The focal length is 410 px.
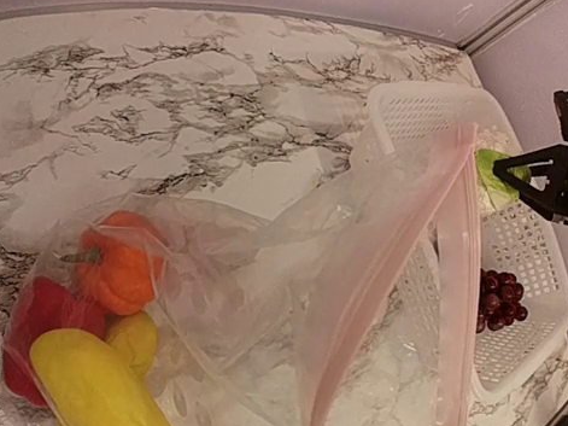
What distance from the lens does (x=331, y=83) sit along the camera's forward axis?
0.52m

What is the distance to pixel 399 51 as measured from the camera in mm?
615

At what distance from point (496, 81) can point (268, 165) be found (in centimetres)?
56.9

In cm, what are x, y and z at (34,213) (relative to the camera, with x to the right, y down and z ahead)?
(-22.0, -0.4, 31.4)

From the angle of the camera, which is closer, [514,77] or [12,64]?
[12,64]

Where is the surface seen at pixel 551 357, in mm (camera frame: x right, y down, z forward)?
(456, 241, 558)

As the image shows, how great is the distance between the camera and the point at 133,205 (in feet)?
1.16

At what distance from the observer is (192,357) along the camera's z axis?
13.06 inches

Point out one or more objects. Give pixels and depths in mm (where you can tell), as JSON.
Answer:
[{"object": "zip-top bag", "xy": [280, 275]}, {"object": "red pepper", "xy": [39, 316], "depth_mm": 245}]

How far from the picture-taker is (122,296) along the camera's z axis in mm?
276

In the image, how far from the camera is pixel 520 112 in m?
0.68

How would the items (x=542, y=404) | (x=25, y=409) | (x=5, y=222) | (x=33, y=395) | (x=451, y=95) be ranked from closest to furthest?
1. (x=33, y=395)
2. (x=25, y=409)
3. (x=5, y=222)
4. (x=451, y=95)
5. (x=542, y=404)

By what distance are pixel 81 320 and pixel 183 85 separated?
0.27 m

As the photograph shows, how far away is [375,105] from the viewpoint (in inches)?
15.10

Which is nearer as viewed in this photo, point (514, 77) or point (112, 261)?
point (112, 261)

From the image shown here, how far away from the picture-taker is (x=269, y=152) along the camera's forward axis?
0.44 m

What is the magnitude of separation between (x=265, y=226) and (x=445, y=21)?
54.8 cm

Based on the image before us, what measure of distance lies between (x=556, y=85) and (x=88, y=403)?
815 millimetres
